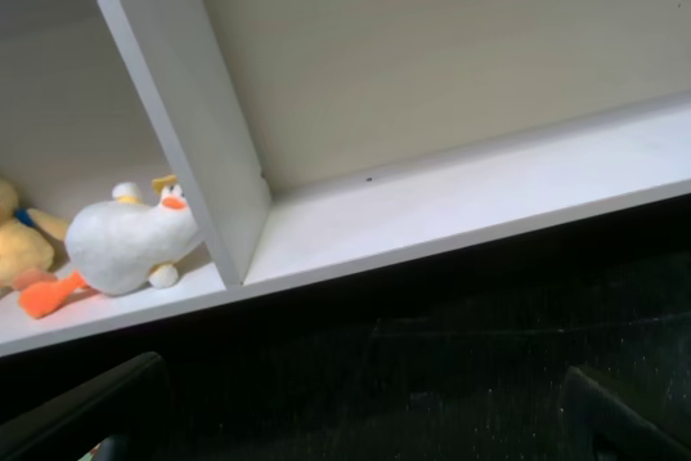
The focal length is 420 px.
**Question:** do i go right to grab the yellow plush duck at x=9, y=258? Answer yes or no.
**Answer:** No

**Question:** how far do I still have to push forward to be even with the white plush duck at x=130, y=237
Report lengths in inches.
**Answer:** 8.1in.

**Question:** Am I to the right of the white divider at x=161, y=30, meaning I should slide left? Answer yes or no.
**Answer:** Yes

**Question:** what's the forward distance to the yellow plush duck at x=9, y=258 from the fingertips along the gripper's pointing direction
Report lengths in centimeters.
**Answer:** 25.7cm.

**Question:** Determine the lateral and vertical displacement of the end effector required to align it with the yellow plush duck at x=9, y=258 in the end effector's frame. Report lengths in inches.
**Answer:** Go 13.5in to the left and 5.2in down.

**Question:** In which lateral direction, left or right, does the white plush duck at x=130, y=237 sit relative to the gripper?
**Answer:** Left, as far as I can tell.

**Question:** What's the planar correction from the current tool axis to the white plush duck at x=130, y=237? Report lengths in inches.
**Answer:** Move the gripper 7.4in to the left and 3.2in down.

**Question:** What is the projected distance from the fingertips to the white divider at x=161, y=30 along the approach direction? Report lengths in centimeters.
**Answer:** About 23.4cm, forward only.

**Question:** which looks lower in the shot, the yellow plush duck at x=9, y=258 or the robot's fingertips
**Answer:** The robot's fingertips are lower in the shot.

